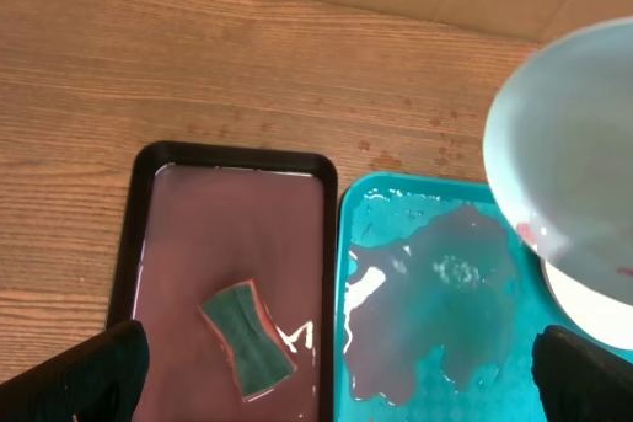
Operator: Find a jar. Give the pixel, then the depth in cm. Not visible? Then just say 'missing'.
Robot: missing
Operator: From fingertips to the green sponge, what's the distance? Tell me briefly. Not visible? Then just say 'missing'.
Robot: Something like 27.0 centimeters.
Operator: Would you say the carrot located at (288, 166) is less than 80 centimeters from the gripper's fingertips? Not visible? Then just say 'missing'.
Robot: missing
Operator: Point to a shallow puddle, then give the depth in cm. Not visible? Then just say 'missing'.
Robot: (440, 300), 40.6 centimeters
